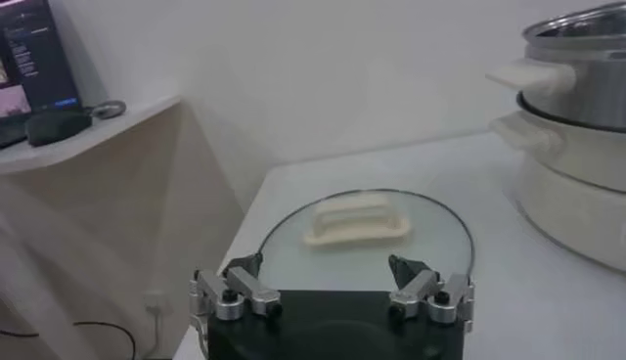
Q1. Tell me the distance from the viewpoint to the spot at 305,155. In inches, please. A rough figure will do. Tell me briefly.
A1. From the lens, the spot at 305,155 is about 29 in away.

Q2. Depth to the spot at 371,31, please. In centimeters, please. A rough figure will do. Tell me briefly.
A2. Looking through the camera, the spot at 371,31 is about 61 cm away.

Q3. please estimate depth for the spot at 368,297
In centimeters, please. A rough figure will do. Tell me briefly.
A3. The spot at 368,297 has a depth from the camera of 16 cm.

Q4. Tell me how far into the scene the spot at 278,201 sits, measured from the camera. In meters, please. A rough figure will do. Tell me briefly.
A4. The estimated depth of the spot at 278,201 from the camera is 0.60 m.

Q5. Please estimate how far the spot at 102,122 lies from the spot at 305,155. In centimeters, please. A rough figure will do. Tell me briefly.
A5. Taking depth into account, the spot at 102,122 and the spot at 305,155 are 40 cm apart.

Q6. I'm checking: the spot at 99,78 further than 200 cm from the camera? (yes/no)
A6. No

